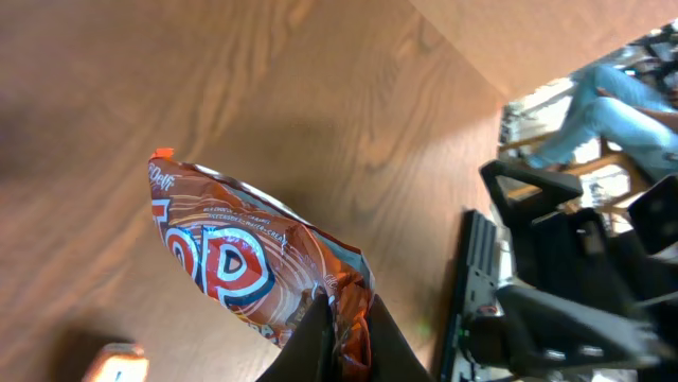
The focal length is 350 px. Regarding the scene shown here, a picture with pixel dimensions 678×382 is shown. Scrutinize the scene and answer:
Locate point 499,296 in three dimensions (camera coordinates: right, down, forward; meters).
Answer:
(0.093, 0.062, 0.201)

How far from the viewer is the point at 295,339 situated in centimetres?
6.8

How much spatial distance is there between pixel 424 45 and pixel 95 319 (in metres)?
0.678

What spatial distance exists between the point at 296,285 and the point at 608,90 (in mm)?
2057

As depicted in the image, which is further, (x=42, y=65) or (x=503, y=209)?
(x=42, y=65)

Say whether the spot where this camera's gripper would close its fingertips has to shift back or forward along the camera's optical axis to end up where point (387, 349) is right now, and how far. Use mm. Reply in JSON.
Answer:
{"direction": "back", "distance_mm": 32}

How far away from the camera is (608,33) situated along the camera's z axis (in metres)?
0.616

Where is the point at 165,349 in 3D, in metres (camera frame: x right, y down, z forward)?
(-0.155, 0.140, 0.301)

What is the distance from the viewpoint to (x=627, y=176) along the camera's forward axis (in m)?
1.637

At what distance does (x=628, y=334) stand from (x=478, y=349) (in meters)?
0.277

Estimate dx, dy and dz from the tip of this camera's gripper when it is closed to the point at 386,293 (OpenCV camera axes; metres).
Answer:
(0.060, 0.100, 0.357)

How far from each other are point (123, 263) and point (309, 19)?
426mm

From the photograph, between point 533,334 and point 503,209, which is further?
point 503,209

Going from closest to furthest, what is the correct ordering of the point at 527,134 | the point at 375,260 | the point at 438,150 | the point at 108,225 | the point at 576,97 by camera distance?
1. the point at 108,225
2. the point at 375,260
3. the point at 438,150
4. the point at 576,97
5. the point at 527,134

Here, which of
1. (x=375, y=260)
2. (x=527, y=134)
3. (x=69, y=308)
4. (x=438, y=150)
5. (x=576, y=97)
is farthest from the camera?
(x=527, y=134)

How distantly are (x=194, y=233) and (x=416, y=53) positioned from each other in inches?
24.99

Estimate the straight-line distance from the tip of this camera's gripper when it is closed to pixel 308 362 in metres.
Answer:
0.034

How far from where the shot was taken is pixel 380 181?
506 mm

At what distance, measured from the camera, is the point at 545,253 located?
0.270m

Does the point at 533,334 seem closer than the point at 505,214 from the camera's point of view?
Yes

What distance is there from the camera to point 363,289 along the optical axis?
0.293 feet

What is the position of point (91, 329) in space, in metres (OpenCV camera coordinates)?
(-0.204, 0.113, 0.278)

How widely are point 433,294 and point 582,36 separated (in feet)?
1.819

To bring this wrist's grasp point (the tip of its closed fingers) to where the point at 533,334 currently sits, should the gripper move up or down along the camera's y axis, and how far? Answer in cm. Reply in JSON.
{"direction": "down", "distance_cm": 5.5}

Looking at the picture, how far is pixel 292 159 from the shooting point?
434 mm

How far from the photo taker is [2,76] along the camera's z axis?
0.296 m

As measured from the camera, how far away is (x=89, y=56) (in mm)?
340
